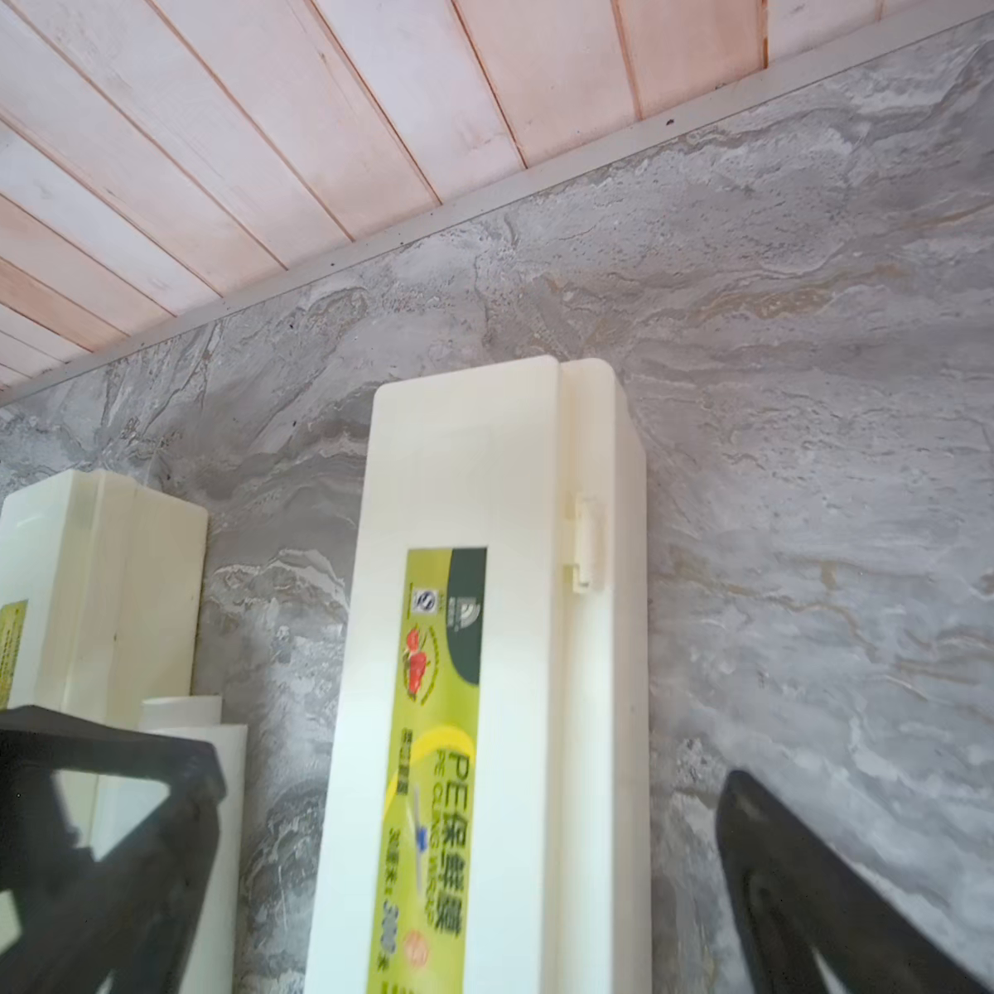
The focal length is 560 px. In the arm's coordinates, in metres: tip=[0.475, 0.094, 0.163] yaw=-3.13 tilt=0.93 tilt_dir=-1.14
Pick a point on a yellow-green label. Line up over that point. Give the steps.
Yellow-green label: at (429, 802)
Spot straight below the gripper: (597, 772)
Offset right in the picture ≈ -0.046 m
Offset up in the picture ≈ -0.008 m
Picture right, in the arm's axes = (cos(yaw), sin(yaw)) = (cos(-3.13), sin(-3.13)) = (-1.000, -0.012)
Picture up, in the arm's axes = (-sin(yaw), cos(yaw)) = (0.012, -1.000)
Move = offset right * picture right + offset up * picture up = -0.046 * (-1.000, -0.012) + (-0.008) * (0.012, -1.000) = (0.046, 0.009) m
New position = tip + move = (0.475, 0.094) + (0.046, 0.009) = (0.521, 0.103) m
Length of the move = sqrt(0.046^2 + 0.009^2) = 0.047 m
Already lined up (within 0.02 m)? 0.047 >= 0.02, so no
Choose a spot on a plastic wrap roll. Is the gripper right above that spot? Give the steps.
Plastic wrap roll: at (164, 712)
Spot straight below the gripper: (597, 772)
Offset right in the picture ≈ -0.229 m
Offset up in the picture ≈ 0.014 m
Picture right, in the arm's axes = (cos(yaw), sin(yaw)) = (cos(-3.13), sin(-3.13)) = (-1.000, -0.012)
Picture up, in the arm's axes = (-sin(yaw), cos(yaw)) = (0.012, -1.000)
Move = offset right * picture right + offset up * picture up = -0.229 * (-1.000, -0.012) + 0.014 * (0.012, -1.000) = (0.229, -0.011) m
New position = tip + move = (0.475, 0.094) + (0.229, -0.011) = (0.704, 0.083) m
Length of the move = sqrt(0.229^2 + (-0.011)^2) = 0.229 m
Lined up (within 0.02 m)? 0.229 >= 0.02, so no
